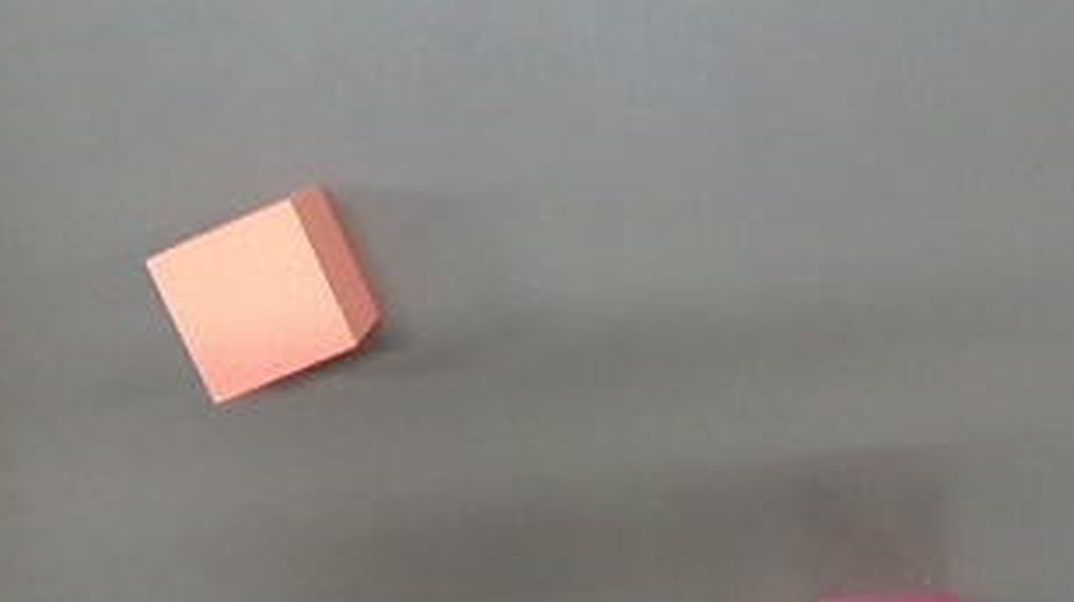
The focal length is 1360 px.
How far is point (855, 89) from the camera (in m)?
0.547
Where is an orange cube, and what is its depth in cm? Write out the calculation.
Location: (267, 295)
Endpoints: (232, 220), (297, 367)
Size in pixels = √((297 - 232)² + (367 - 220)²) = 161 px
True size ≈ 5.9 cm
Distance from the camera = focal length · true size / size in pixels = 1360 · 5.9 / 161 = 49.8 cm
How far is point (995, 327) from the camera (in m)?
0.567
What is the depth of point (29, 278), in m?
0.560
